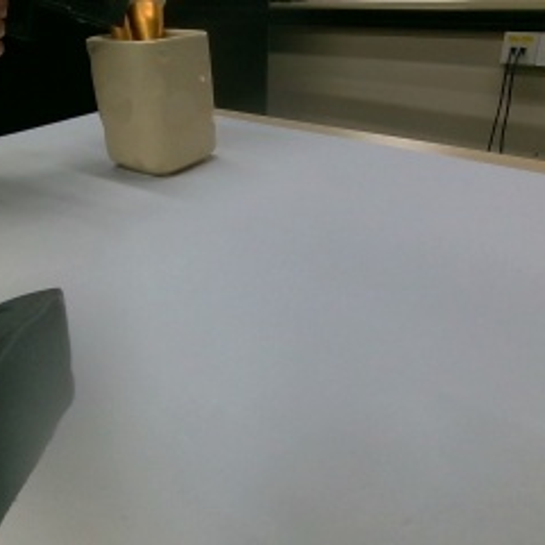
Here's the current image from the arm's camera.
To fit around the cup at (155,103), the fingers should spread ten centimetres.
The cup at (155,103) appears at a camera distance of thirty-nine centimetres.
